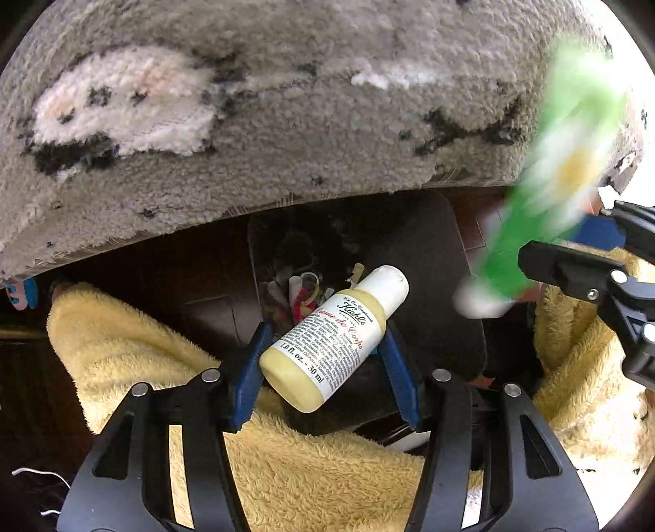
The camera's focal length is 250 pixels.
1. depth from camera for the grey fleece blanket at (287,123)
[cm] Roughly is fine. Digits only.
9
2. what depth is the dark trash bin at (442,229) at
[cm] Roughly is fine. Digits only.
22
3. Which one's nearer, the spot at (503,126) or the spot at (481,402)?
spot at (481,402)
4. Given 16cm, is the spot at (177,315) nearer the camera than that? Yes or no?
No.
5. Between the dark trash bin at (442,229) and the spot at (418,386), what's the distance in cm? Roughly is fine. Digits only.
18
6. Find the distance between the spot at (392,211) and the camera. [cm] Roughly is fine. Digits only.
22
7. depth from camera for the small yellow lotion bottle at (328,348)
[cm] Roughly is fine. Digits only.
9
